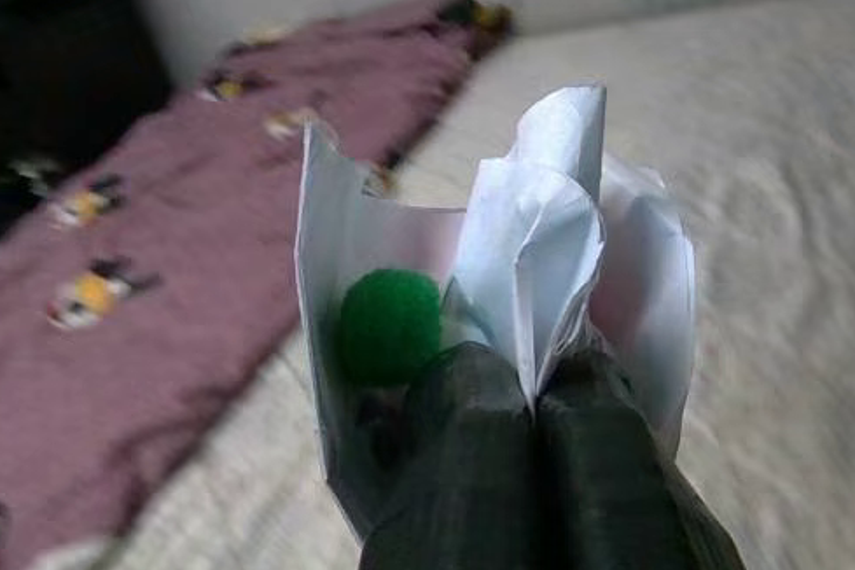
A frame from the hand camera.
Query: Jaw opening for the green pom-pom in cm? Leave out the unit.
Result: 1.4
